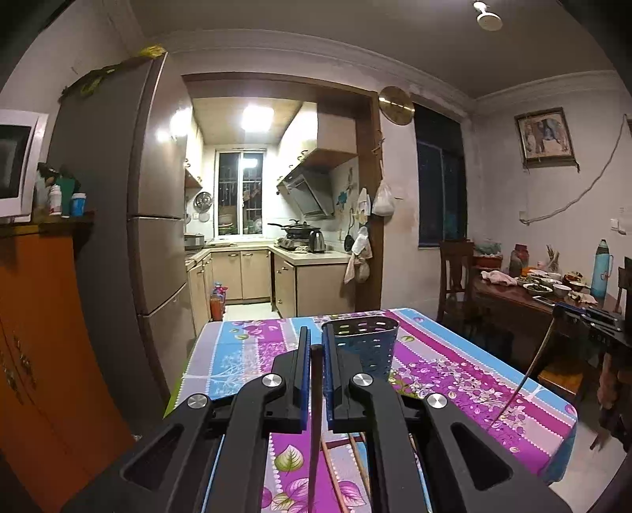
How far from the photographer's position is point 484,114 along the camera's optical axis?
5.623 feet

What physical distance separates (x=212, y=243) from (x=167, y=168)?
2437 millimetres

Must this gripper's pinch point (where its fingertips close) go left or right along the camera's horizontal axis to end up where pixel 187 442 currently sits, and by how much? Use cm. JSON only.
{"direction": "left", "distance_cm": 3.0}

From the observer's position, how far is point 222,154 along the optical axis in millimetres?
3205

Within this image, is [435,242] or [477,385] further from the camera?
[435,242]

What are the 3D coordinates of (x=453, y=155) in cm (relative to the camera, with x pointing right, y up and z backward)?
(140.2, 115.3, -197.8)

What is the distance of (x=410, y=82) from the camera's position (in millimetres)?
1578

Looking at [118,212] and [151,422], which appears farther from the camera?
[151,422]

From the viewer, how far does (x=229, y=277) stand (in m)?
3.04

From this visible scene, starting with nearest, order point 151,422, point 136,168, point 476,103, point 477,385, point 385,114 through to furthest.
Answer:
point 477,385
point 136,168
point 151,422
point 385,114
point 476,103

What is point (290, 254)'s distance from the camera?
2171 millimetres

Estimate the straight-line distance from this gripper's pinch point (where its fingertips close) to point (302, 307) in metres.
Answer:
1.79

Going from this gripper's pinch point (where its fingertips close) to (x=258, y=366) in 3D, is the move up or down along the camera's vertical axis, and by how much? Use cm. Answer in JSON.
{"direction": "down", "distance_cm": 19.2}

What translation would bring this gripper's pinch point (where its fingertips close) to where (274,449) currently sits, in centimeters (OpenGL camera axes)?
(-6.1, -23.9, -16.0)

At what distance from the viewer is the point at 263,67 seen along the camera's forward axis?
1213 mm

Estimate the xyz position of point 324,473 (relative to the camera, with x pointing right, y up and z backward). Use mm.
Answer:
(13, -282, -246)

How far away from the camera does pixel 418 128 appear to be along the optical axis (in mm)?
1774

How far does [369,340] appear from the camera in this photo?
1.326 ft

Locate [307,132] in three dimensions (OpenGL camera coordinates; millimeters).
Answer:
(-72, 1208, -1910)

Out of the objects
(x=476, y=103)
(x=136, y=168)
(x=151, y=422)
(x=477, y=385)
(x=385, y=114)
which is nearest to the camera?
(x=477, y=385)

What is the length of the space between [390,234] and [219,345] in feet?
4.72

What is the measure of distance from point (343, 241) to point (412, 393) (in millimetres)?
1951

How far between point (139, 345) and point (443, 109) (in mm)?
2907

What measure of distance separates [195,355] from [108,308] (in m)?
0.48

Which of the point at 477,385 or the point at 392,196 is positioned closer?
the point at 477,385

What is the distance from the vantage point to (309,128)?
185.5 centimetres

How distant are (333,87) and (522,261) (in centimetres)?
208.6
